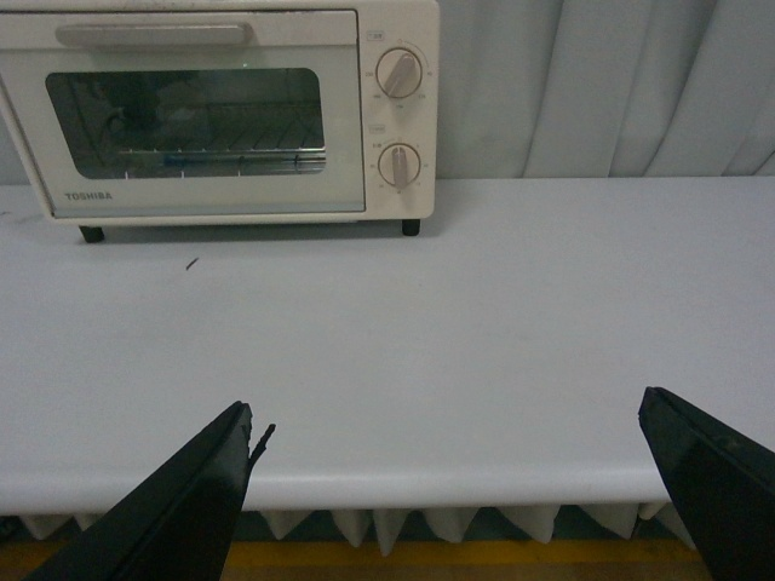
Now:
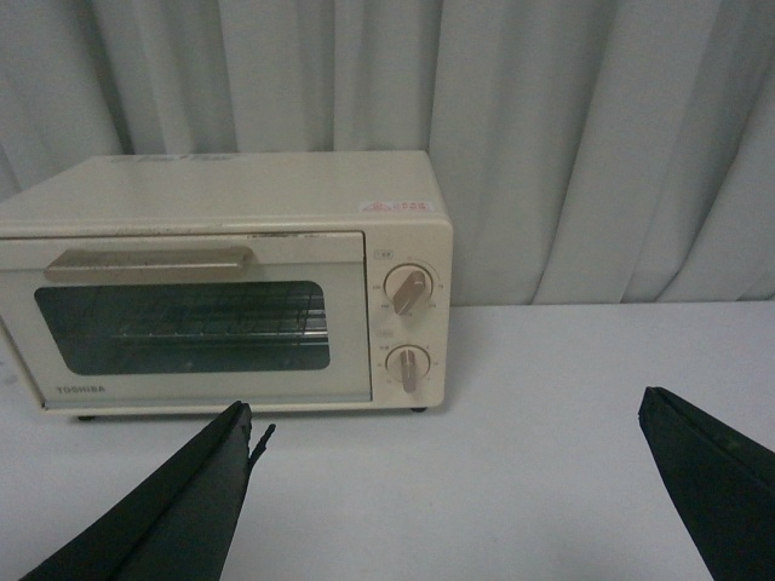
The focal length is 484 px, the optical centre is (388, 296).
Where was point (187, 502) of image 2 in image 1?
on the gripper
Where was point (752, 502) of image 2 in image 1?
on the gripper
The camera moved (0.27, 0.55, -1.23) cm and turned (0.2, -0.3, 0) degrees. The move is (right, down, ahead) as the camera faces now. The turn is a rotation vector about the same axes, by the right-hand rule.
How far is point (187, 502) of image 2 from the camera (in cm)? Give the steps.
Same point in image 1: it moves with the camera, so can't triangulate
Depth ≈ 7.3 cm
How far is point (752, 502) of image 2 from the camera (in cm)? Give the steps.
Same point in image 1: it moves with the camera, so can't triangulate
Depth ≈ 7.3 cm
